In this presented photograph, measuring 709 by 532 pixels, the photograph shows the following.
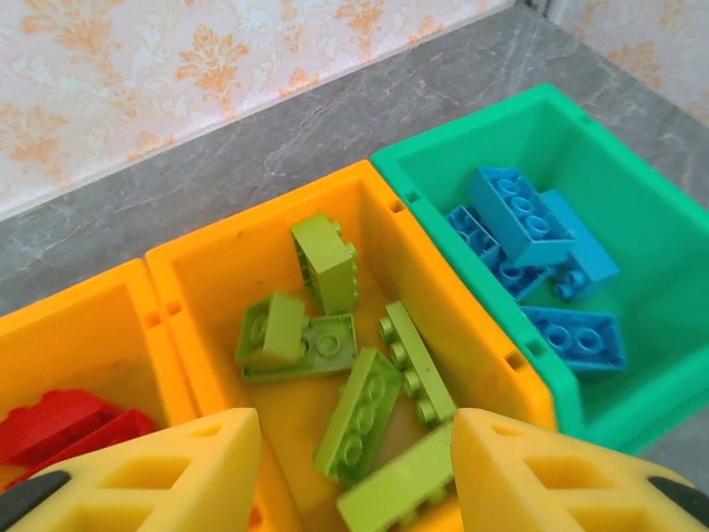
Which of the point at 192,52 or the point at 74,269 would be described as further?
the point at 192,52

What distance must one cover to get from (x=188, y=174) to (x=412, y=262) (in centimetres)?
20.5

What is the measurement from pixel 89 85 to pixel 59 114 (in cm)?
3.0

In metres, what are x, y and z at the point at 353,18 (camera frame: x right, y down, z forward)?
(0.004, -0.215, 0.374)

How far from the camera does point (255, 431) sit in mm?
90

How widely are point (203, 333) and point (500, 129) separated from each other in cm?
19.2

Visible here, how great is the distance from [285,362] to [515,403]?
0.370 feet

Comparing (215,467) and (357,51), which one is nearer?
(215,467)

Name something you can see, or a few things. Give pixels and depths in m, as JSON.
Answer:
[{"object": "green bin", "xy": [487, 123], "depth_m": 0.238}]

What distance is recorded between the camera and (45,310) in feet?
0.616

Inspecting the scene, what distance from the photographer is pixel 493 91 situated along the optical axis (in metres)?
0.366

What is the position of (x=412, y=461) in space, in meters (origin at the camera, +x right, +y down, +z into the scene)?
(0.028, 0.087, 0.194)

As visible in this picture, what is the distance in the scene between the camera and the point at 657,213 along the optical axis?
0.710 feet

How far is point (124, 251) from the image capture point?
0.295 meters

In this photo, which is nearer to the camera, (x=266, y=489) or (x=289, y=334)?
(x=266, y=489)

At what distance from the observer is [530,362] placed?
17.1 centimetres

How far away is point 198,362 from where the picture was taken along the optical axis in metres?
0.173

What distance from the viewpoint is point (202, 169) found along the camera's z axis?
33.0cm
